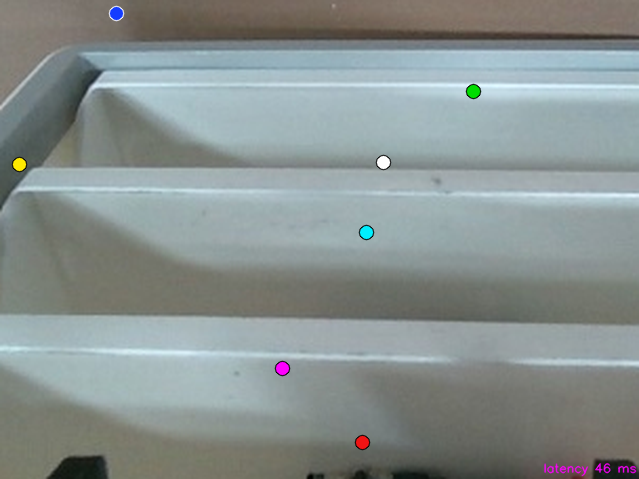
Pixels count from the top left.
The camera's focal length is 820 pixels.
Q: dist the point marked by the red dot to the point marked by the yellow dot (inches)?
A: 5.6 inches
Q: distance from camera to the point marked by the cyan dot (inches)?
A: 9.9 inches
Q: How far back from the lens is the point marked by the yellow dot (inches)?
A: 10.6 inches
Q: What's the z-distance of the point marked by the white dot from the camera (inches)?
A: 12.4 inches
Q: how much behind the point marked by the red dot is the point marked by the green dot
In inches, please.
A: 3.0 inches
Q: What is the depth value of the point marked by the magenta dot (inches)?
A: 7.7 inches
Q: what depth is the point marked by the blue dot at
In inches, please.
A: 12.9 inches
